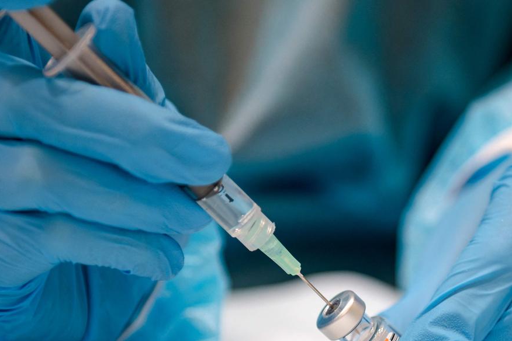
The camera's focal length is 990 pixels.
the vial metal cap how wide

roughly 1.3 centimetres

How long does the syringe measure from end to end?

roughly 11.1 centimetres

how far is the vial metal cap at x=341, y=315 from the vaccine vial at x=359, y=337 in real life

roughly 1.0 centimetres

